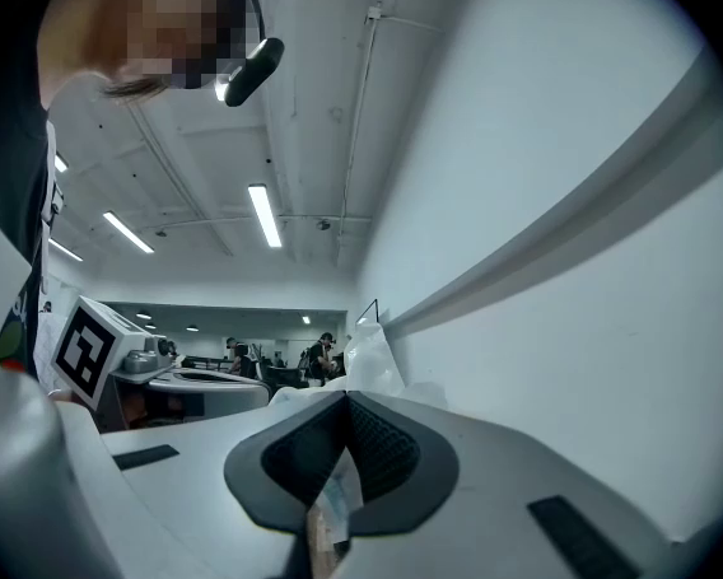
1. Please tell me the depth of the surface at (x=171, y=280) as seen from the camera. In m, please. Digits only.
3.17
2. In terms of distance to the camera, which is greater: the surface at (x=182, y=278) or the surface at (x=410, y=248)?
surface at (x=182, y=278)
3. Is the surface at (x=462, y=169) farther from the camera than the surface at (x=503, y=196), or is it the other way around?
surface at (x=462, y=169)
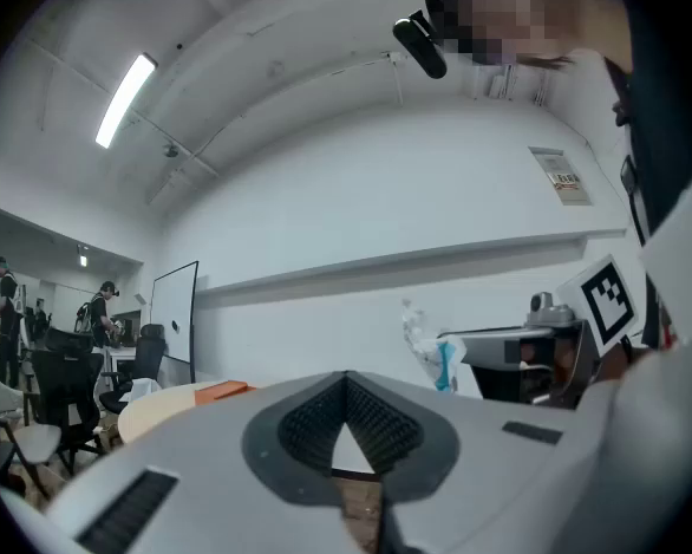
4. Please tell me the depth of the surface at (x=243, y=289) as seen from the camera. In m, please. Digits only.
1.43
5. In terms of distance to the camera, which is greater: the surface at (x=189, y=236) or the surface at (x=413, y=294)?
surface at (x=189, y=236)
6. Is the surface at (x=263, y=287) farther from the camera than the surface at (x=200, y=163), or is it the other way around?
surface at (x=200, y=163)
